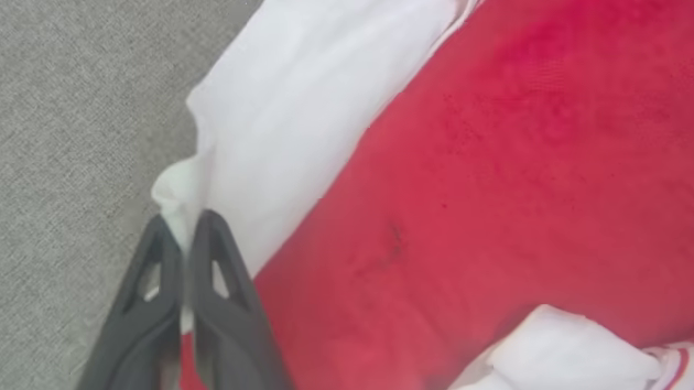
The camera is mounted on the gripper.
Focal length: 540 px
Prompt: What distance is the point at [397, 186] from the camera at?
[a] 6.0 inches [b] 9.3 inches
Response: b

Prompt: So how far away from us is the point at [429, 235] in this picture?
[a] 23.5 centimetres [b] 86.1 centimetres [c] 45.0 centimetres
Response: a

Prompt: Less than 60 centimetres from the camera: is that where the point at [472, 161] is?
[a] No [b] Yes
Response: b

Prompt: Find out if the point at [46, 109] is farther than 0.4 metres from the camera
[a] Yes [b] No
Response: b

